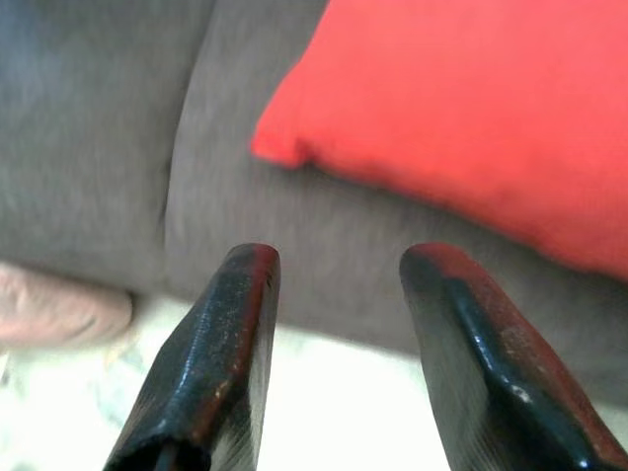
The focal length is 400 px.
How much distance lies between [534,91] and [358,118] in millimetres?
80

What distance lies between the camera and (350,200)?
0.271 m

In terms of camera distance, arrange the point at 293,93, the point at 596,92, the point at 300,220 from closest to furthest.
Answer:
the point at 596,92, the point at 293,93, the point at 300,220

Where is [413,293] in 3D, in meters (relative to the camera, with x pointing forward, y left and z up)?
(0.095, -0.024, -0.014)

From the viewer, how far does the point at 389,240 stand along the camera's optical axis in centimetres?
26.5

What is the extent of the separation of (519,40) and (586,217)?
8.0 centimetres

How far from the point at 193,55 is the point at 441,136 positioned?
0.880 ft

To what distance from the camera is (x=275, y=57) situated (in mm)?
307

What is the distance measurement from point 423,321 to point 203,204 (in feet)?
0.873

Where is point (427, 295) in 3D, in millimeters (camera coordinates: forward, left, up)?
(83, -24, -13)

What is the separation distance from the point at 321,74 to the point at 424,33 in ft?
0.190

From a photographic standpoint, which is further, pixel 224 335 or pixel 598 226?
pixel 598 226

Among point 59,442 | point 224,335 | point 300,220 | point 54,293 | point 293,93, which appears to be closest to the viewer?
point 224,335

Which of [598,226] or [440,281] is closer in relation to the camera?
[440,281]

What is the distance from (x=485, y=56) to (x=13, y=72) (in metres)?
0.459

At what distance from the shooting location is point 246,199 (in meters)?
0.304

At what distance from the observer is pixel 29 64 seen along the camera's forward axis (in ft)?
1.320

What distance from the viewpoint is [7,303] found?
0.577 m

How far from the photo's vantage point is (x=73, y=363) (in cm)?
86.0

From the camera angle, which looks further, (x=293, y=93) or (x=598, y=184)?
(x=293, y=93)

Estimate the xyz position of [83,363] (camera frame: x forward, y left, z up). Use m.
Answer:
(0.852, 0.494, -0.275)

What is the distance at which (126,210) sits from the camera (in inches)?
14.28

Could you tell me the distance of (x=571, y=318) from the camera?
23.6 centimetres
